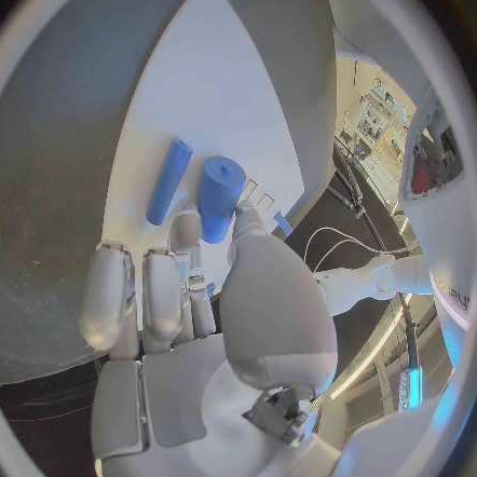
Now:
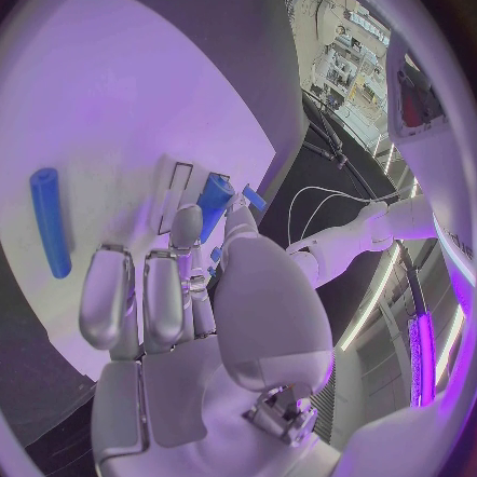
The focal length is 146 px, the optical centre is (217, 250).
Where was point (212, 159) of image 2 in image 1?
[265, 181]
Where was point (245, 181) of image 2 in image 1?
[278, 208]
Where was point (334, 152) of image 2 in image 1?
[353, 202]
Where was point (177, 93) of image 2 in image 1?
[262, 129]
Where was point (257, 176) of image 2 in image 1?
[287, 205]
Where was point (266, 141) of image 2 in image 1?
[300, 178]
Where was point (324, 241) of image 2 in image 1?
[334, 278]
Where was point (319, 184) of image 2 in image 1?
[337, 227]
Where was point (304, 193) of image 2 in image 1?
[322, 232]
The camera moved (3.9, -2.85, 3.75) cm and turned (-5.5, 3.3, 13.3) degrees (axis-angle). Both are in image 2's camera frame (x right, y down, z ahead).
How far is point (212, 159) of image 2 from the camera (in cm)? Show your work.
Same point in image 1: (265, 181)
Lens distortion: too large to triangulate
Depth ~ 14.1 cm
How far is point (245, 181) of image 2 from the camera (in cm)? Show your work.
Same point in image 1: (278, 208)
Lens distortion: too large to triangulate
Depth ~ 24.4 cm
